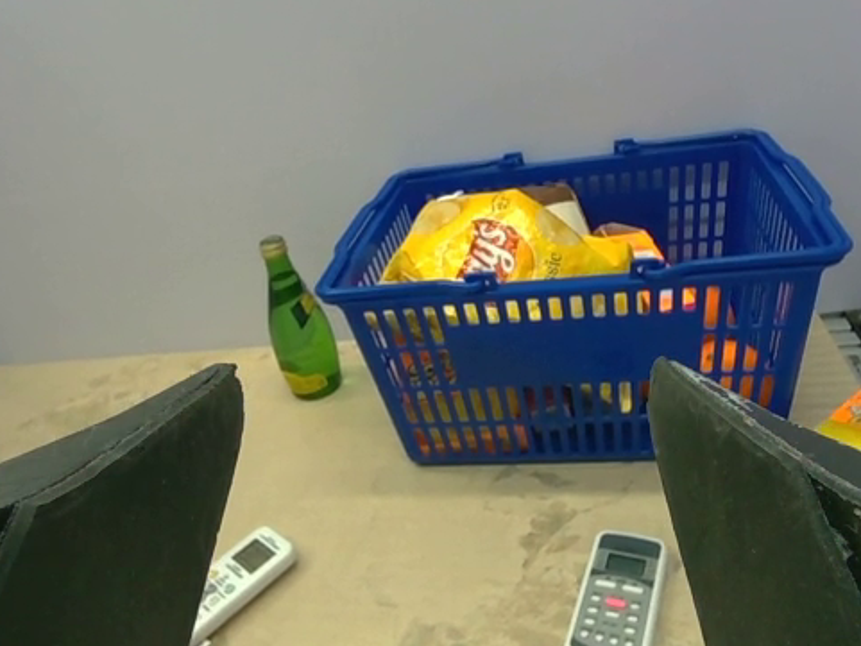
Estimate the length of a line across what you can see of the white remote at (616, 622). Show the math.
Real size ≈ 5.2 cm
Opposite edges: (576, 614), (655, 630)
Size in the image = √((655 − 576)² + (630 − 614)²) = 81 px
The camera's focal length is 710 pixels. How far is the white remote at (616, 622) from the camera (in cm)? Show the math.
Distance = focal length × real size / size in the image = 710 × 5.2 / 81 = 45.6 cm
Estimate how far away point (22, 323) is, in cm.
97.8
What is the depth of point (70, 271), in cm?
92.5
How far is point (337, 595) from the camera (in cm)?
54.9
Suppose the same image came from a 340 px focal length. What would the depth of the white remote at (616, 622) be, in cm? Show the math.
Distance = focal length × real size / size in the image = 340 × 5.2 / 81 = 21.8 cm
